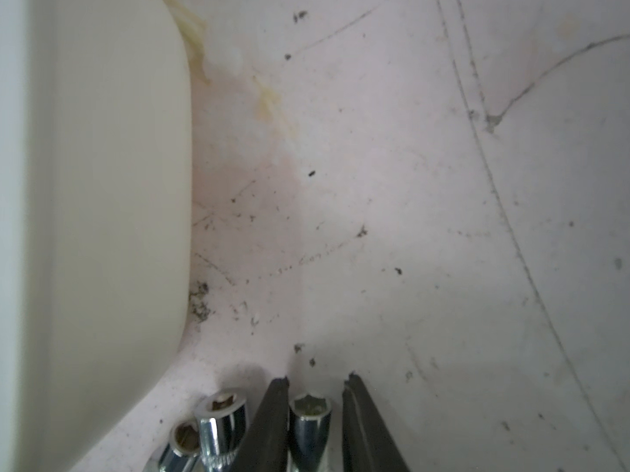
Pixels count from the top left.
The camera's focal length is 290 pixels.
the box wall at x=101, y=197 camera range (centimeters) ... 5.1
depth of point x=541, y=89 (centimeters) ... 9.0
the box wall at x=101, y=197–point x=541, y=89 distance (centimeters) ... 12.0
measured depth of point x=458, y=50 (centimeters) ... 9.3
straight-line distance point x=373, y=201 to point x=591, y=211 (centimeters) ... 6.4
